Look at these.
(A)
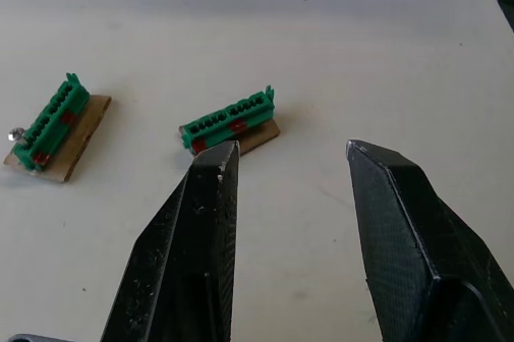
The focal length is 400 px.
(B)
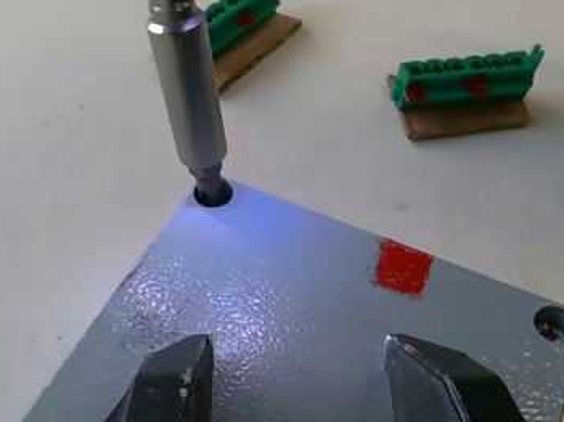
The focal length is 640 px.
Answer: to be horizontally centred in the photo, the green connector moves left.
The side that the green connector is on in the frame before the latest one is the left.
